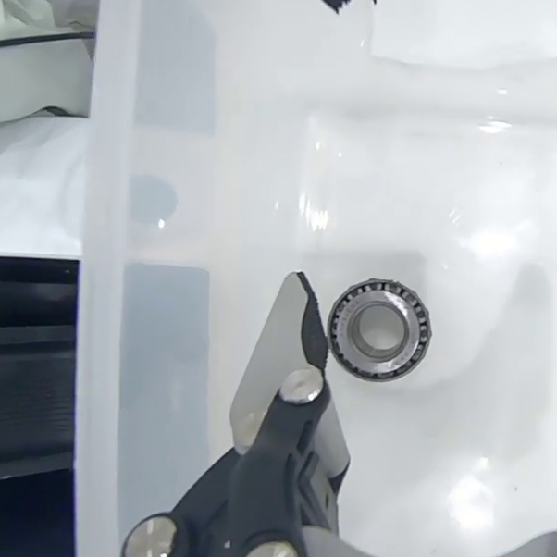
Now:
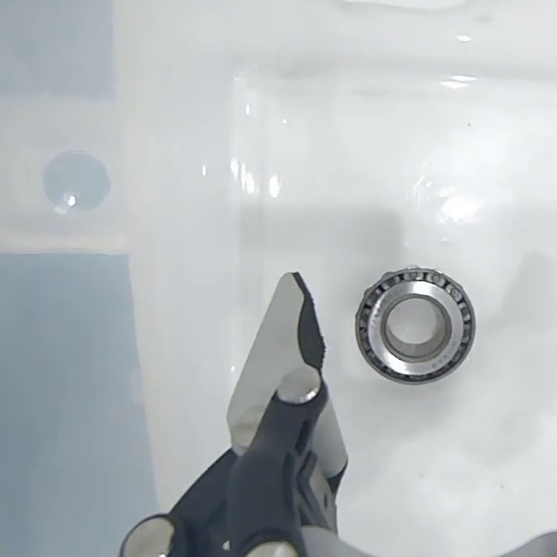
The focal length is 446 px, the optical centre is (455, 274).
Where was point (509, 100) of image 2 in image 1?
[535, 145]
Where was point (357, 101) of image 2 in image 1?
[407, 142]
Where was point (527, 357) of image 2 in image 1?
[543, 370]
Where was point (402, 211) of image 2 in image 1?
[439, 235]
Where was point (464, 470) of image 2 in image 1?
[480, 472]
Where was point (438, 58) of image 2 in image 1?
[476, 109]
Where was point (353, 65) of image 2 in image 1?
[406, 113]
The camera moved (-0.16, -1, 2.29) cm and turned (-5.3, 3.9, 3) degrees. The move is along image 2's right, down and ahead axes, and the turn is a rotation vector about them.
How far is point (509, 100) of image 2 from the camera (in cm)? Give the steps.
Same point in image 1: (535, 145)
Lens distortion: small
Without the rotation = (535, 145) rotated by (5.3, -3.9, -3) degrees = (498, 97)
Disparity in x = 498 - 509 = -11 px
Pixels from centre = 498 - 455 = 43 px
Depth = (focal length × move right - pixels from centre × move ahead) / disparity = (446 × (-0.16) - 43 × 2.29) / (-11) = (-71.36 - 98.47) / (-11) = -169.83 / (-11) = 15.4 cm
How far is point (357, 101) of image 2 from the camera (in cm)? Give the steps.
Same point in image 1: (407, 142)
Lens distortion: small
Without the rotation = (407, 142) rotated by (5.3, -3.9, -3) degrees = (366, 98)
Disparity in x = 366 - 357 = 9 px, too small to triangulate
Depth ≈ 14.7 cm
